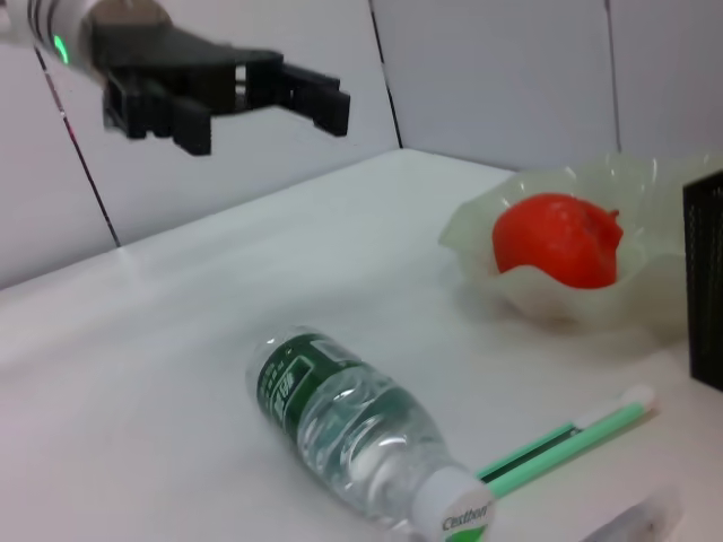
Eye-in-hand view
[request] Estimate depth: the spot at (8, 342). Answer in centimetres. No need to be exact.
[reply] about 63 cm
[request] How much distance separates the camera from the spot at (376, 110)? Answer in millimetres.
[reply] about 934 mm
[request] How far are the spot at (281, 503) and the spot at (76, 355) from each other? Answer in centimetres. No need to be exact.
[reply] about 30 cm
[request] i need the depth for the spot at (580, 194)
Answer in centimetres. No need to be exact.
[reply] about 55 cm
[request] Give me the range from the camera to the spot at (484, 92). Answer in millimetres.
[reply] about 750 mm
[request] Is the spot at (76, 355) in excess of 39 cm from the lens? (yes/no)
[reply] yes
